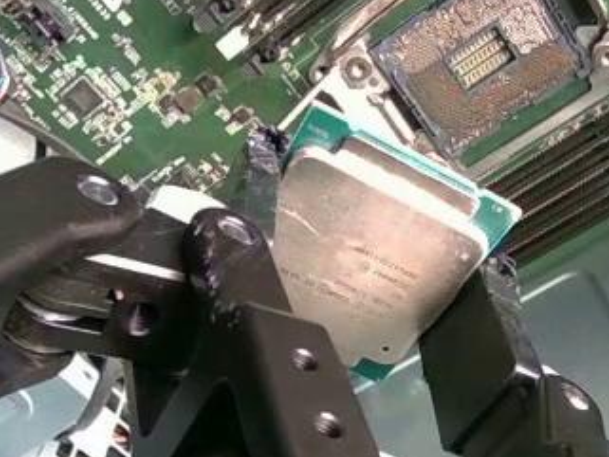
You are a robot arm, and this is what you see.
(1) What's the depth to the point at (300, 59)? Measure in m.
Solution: About 0.265m
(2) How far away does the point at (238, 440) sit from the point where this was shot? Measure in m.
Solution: About 0.082m
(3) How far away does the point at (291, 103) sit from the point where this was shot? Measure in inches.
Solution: About 10.8in
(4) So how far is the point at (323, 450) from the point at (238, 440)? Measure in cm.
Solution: About 1.2cm
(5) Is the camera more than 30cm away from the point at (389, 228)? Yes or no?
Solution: No
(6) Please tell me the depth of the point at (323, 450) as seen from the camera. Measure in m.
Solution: About 0.075m
